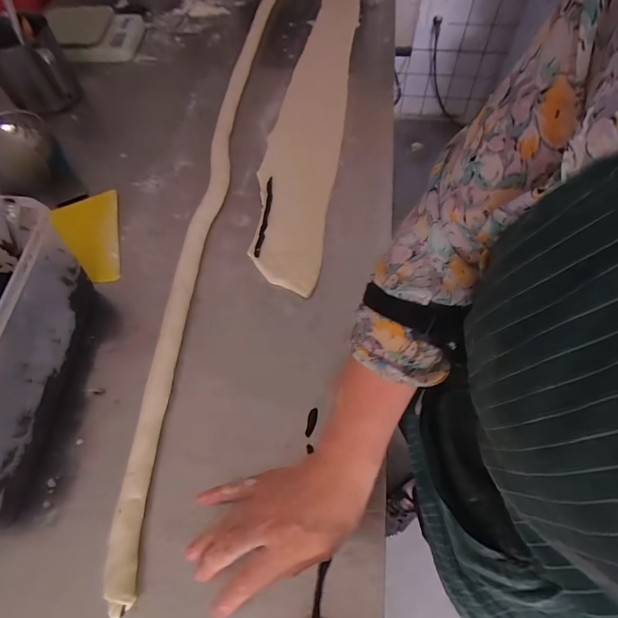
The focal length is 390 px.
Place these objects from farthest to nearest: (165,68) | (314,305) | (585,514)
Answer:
1. (165,68)
2. (314,305)
3. (585,514)

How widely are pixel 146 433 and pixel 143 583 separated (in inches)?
5.16

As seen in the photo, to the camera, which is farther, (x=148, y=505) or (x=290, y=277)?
(x=290, y=277)

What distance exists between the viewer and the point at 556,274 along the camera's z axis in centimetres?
17.6

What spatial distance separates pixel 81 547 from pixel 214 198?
1.477ft

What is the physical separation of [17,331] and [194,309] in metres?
0.179

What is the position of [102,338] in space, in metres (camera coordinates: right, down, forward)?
(-0.255, 0.036, 0.483)

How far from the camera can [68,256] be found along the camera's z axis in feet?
1.431

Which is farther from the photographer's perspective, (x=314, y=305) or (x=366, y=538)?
(x=314, y=305)

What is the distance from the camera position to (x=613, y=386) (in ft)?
0.495

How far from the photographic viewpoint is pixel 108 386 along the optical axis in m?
0.452

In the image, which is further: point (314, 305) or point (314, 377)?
point (314, 305)

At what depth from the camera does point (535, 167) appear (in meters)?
0.200

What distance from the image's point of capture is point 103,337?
484mm

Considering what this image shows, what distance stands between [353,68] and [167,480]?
782 mm

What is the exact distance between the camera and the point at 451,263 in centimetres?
26.6

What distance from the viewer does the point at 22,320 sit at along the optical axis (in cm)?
37.3

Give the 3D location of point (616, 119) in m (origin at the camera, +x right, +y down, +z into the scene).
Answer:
(0.114, -0.071, 0.146)

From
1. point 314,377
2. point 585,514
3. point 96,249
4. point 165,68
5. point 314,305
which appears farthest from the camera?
point 165,68

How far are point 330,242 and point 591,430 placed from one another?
421 millimetres

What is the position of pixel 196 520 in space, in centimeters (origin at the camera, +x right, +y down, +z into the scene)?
(-10.6, 19.9, 36.9)

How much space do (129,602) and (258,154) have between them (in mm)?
593

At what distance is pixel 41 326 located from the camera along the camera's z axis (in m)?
0.403
